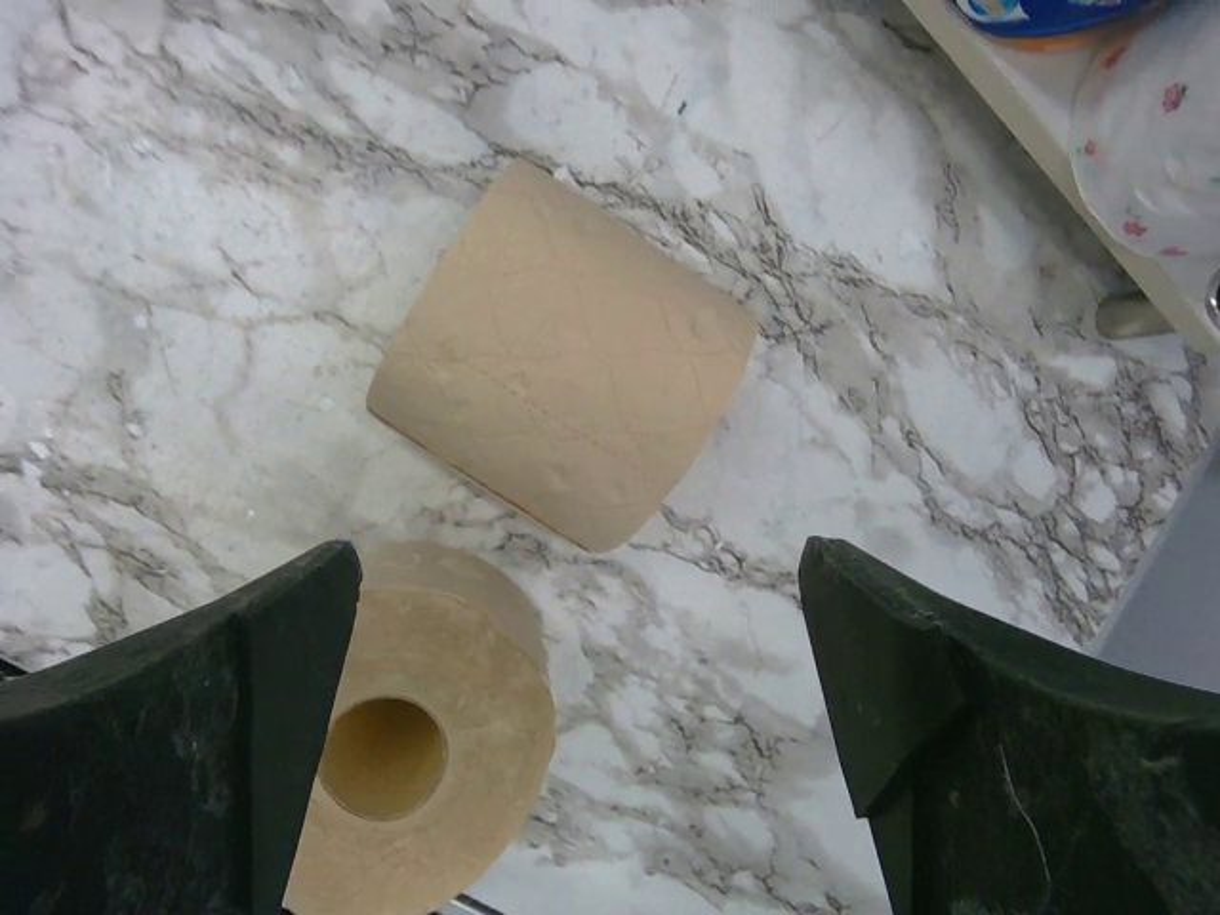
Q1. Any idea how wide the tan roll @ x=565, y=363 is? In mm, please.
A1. 105

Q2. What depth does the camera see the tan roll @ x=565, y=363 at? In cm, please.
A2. 24.8

